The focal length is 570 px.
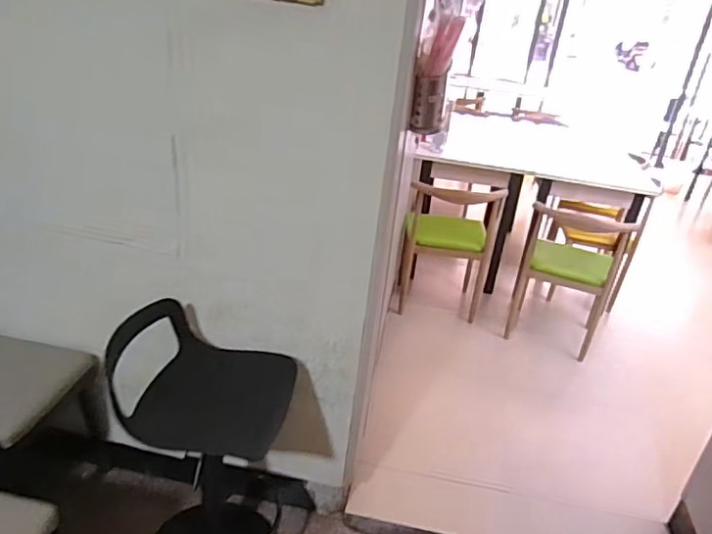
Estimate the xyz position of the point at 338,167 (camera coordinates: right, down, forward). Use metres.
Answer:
(-0.039, -0.220, 1.290)

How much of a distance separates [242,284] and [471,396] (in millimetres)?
1336

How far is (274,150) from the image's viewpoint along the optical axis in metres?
1.316

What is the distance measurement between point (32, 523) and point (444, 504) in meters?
1.141

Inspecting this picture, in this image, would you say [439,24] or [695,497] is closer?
[439,24]

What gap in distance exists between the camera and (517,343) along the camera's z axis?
8.640 feet

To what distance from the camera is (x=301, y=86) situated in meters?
1.228

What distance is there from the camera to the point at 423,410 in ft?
7.424

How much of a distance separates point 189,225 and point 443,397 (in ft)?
4.536

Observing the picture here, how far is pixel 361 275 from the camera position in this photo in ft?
4.452

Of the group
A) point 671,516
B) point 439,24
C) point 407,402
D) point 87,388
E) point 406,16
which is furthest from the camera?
point 407,402

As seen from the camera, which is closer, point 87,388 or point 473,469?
point 87,388

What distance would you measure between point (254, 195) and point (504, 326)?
1.727 metres

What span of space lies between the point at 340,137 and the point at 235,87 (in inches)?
9.80

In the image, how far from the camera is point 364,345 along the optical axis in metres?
1.453

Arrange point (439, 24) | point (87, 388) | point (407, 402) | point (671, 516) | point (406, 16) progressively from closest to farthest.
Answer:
point (406, 16) < point (439, 24) < point (87, 388) < point (671, 516) < point (407, 402)

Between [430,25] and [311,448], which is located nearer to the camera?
[430,25]

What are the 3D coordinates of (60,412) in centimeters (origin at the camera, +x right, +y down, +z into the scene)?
(-80.7, 40.2, 153.9)

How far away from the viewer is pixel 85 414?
5.109ft

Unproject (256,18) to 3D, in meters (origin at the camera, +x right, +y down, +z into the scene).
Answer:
(-0.197, -0.488, 1.157)

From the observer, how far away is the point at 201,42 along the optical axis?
120.5 cm

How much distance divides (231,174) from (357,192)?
1.013 feet

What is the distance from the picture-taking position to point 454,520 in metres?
1.702
